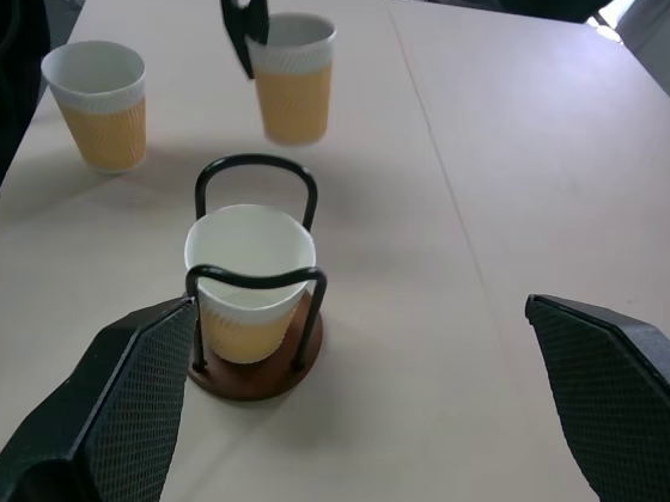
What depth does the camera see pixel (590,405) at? Somewhere near 0.082 m.
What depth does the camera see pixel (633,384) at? Somewhere near 0.071 m.
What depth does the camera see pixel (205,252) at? Somewhere near 0.262 m.
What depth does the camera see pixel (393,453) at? Somewhere near 0.304 m.
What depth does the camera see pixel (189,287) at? Somewhere near 0.234 m.
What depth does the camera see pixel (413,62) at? Somewhere near 0.612 m.
